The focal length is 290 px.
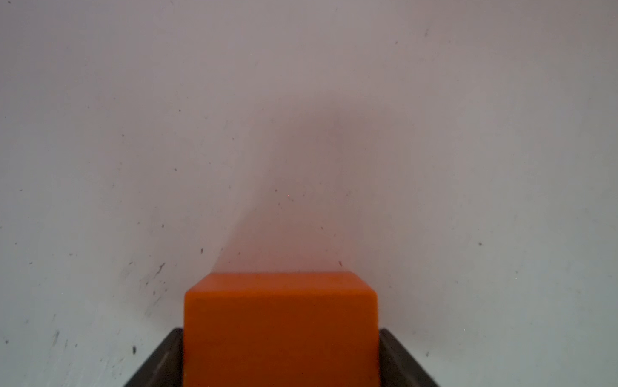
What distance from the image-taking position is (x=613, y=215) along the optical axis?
0.439 ft

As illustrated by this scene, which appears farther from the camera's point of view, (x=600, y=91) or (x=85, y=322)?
(x=600, y=91)

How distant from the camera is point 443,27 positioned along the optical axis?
0.433ft

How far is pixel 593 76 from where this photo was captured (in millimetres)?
138

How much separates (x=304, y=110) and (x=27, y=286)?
134 mm

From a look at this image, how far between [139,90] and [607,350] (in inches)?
8.52

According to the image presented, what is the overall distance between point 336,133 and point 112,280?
0.11 metres

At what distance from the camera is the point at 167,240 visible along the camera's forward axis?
11.3cm

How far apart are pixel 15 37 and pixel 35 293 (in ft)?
0.35

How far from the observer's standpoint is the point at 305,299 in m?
0.09

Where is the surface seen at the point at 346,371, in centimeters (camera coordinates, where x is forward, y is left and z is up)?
(8.8, -1.0, -4.9)

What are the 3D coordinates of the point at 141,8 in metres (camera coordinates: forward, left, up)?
(0.118, 0.075, 0.077)

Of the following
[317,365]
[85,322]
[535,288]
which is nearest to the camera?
[317,365]

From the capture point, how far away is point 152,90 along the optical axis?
0.12 m

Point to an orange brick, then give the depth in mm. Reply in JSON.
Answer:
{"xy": [280, 348], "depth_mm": 86}

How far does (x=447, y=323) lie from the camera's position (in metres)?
0.12

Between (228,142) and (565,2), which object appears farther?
(565,2)

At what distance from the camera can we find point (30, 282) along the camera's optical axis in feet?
0.35
